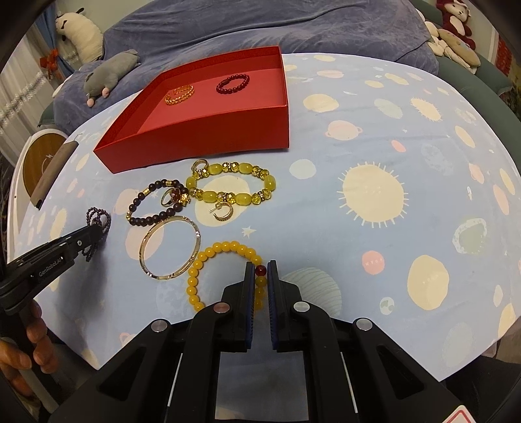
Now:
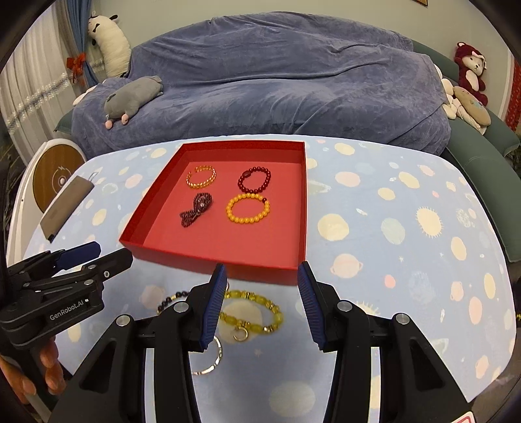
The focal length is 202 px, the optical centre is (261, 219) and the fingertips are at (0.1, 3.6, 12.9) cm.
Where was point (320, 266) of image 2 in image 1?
[313, 131]
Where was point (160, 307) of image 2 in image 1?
[131, 206]
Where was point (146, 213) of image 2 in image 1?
[123, 128]
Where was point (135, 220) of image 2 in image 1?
[112, 133]
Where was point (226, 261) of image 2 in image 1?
[202, 116]
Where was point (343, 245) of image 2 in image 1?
[335, 114]
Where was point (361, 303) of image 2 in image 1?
[371, 164]
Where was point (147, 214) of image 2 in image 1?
[125, 130]
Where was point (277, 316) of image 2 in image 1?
[268, 180]
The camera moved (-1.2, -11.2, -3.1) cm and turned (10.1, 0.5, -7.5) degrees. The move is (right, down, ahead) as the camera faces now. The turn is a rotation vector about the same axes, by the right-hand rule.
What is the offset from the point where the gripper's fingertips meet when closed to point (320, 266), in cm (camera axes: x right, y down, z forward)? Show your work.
Match in image 1: (313, 131)
Lens distortion: too large to triangulate
Depth ≈ 24.7 cm
Right of the camera ≈ 7.6 cm
Down from the camera ≈ 6.1 cm
From the fingertips = (right, down, depth) - fingertips = (7.6, 6.1, 24.7) - (0.1, 3.6, 12.9) = (7.5, 2.5, 11.8) cm
Between the fingers? no
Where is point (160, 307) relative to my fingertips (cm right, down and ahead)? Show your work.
Match in image 1: (131, 206)
Lens distortion: too large to triangulate
Depth ≈ 21.5 cm
Right of the camera ≈ -12.8 cm
Down from the camera ≈ 11.2 cm
From the fingertips = (right, down, depth) - fingertips = (-12.8, 11.2, 21.5) - (0.1, 3.6, 12.9) = (-12.9, 7.6, 8.6) cm
Between the fingers? no
